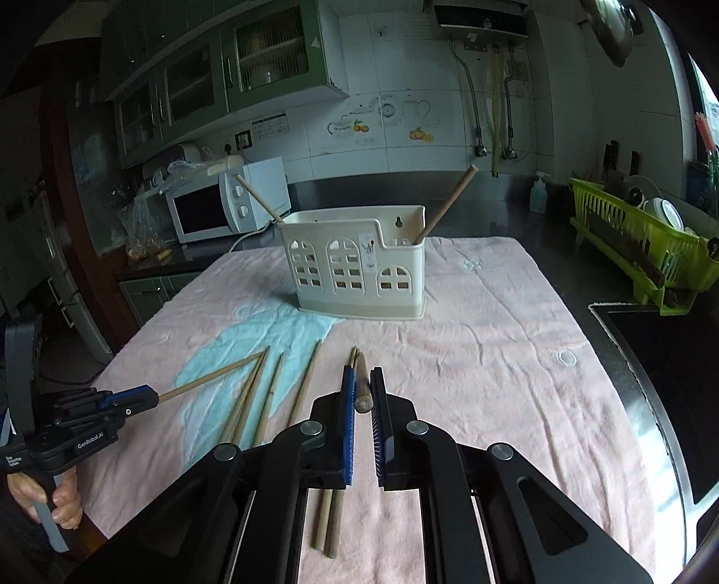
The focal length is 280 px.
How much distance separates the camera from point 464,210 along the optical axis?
2.862 feet

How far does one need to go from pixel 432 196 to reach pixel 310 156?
55.2 centimetres

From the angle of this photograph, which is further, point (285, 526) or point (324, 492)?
point (324, 492)

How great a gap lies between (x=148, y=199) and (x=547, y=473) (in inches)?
60.71

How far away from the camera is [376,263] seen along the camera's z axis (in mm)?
341

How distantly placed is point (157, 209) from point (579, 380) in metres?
1.52

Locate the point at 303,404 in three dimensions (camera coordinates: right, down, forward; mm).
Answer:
(-59, 105, 278)

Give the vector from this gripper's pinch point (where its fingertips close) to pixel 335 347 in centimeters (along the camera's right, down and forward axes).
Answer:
(-3.1, 1.6, 22.0)

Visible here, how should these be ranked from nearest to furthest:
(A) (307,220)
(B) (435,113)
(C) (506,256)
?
(A) (307,220), (C) (506,256), (B) (435,113)

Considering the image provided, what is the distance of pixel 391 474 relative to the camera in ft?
0.21

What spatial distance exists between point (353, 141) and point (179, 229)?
0.82 m

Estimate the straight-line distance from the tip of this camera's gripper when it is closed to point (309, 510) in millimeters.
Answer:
146

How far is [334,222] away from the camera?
322 millimetres

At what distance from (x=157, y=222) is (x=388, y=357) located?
1294 mm

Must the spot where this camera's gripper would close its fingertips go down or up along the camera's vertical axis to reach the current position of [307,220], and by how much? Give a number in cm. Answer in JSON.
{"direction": "up", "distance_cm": 16.4}

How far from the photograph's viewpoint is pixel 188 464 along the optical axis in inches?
8.41

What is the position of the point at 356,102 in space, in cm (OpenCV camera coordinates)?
(-0.7, -82.3, 90.2)

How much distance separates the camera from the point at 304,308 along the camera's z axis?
1.401 ft

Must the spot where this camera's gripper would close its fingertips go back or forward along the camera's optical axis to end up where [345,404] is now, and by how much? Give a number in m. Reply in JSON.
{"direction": "back", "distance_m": 0.035}

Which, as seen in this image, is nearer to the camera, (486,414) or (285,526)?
(285,526)

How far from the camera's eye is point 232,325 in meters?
0.42

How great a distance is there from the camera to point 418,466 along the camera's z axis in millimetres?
67

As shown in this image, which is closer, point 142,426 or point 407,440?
point 407,440

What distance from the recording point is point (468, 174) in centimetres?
22.2

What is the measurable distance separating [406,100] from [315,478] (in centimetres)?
119.5

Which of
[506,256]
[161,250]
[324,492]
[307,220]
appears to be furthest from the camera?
[161,250]

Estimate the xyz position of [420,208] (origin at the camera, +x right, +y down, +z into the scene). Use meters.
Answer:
(0.081, -0.126, 0.336)
